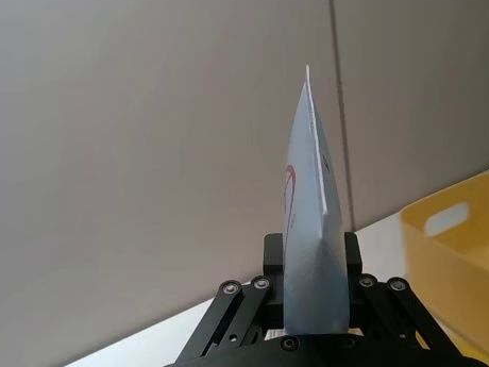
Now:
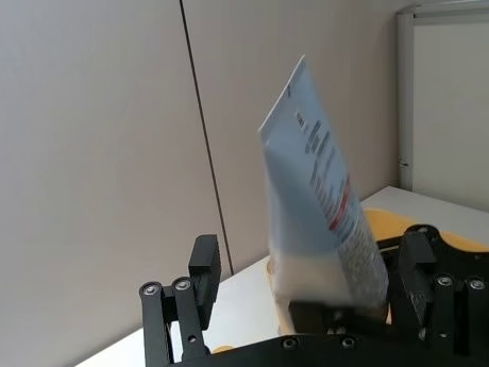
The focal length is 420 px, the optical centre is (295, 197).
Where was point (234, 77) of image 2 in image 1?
[370, 41]
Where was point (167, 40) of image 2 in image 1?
[316, 6]
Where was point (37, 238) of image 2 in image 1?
[203, 179]
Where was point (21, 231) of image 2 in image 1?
[192, 171]
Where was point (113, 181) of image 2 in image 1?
[262, 134]
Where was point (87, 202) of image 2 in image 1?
[241, 151]
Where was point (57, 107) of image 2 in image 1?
[226, 66]
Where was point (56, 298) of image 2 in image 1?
[213, 232]
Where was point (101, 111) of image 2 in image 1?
[258, 70]
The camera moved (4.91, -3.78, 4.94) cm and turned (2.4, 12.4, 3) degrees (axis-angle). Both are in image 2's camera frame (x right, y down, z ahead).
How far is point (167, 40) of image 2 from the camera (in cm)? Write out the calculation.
Match in image 1: (316, 6)
Lens distortion: small
Without the rotation = (316, 6) rotated by (-2.4, -12.4, -3) degrees = (215, 26)
Parallax in x = 215 − 167 = 48 px
Pixels from centre = 215 − 295 = -80 px
Depth = (focal length × move right − pixels from centre × move ahead) ÷ parallax = (420 × 4.91 − (-80) × 4.94) ÷ 48 = (2062.2 − (-395.2)) ÷ 48 = 2457.4 ÷ 48 = 51.2 cm
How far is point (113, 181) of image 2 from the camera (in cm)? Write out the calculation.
Match in image 1: (262, 134)
Lens distortion: small
Without the rotation = (262, 134) rotated by (-2.4, -12.4, -3) degrees = (165, 154)
Parallax in x = 165 − 113 = 52 px
Pixels from centre = 165 − 295 = -130 px
Depth = (focal length × move right − pixels from centre × move ahead) ÷ parallax = (420 × 4.91 − (-130) × 4.94) ÷ 52 = (2062.2 − (-642.2)) ÷ 52 = 2704.4 ÷ 52 = 52.0 cm
